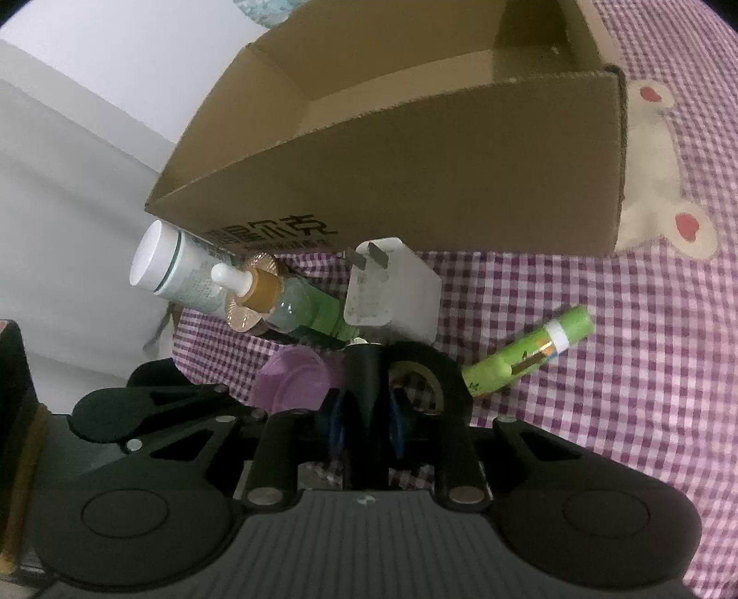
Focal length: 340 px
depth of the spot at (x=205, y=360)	12.5 inches
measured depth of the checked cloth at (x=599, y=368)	5.4 inches
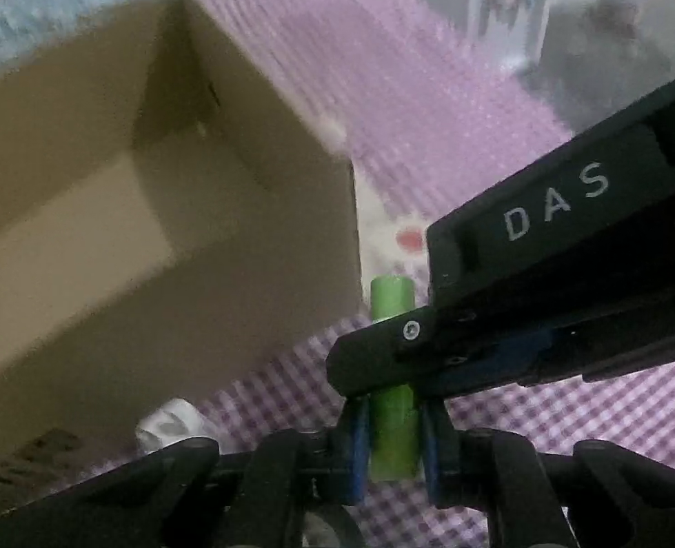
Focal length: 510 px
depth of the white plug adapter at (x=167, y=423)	8.0 inches
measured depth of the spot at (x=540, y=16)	40.3 inches
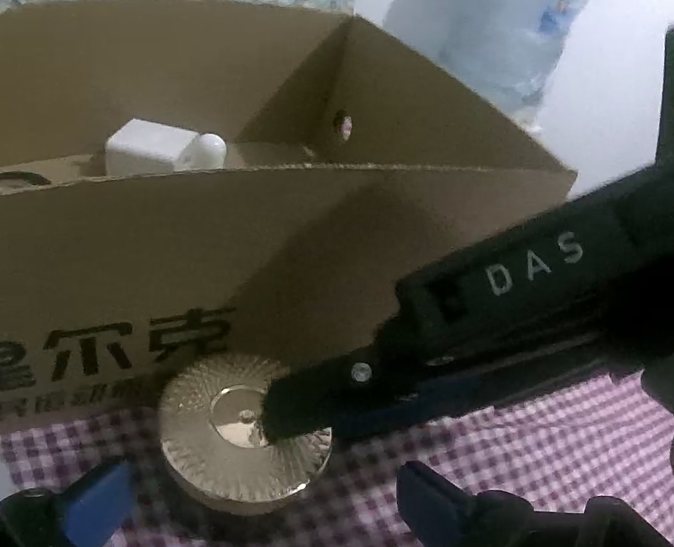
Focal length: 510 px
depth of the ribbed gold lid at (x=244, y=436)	5.6 inches
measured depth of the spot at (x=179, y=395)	6.0 inches
